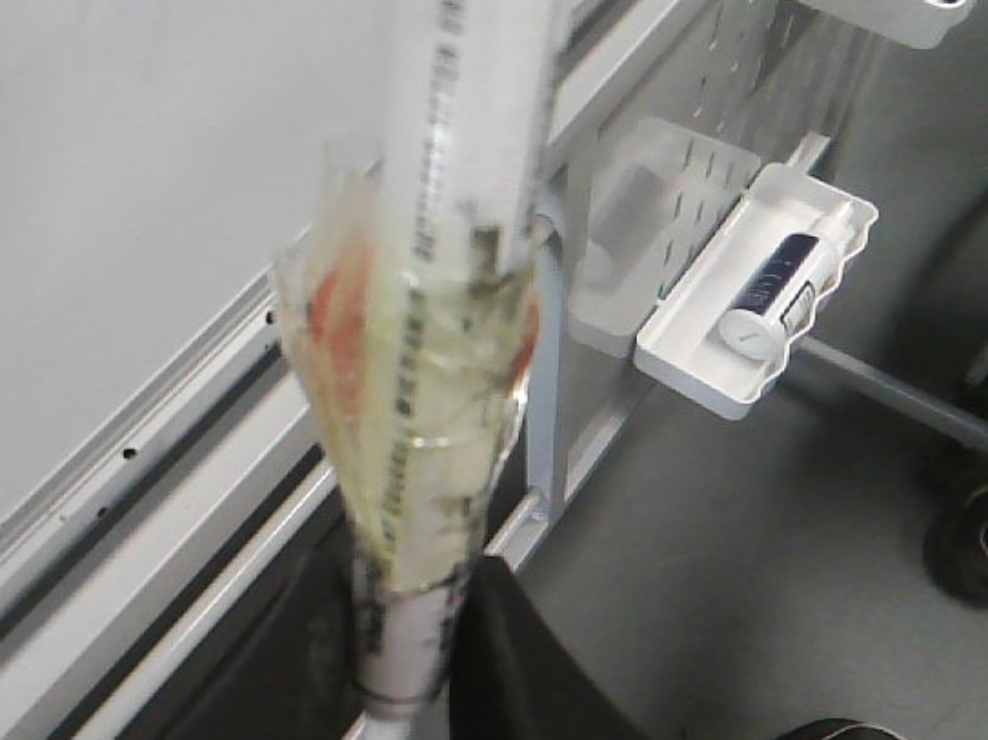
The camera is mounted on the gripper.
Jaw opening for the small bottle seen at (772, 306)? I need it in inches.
Close to 1.6 in.
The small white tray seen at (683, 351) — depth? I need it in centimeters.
I'd say 60.1 cm.
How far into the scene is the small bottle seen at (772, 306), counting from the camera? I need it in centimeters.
Close to 58.6 cm.
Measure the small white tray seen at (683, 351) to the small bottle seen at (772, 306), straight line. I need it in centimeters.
Around 6.2 cm.
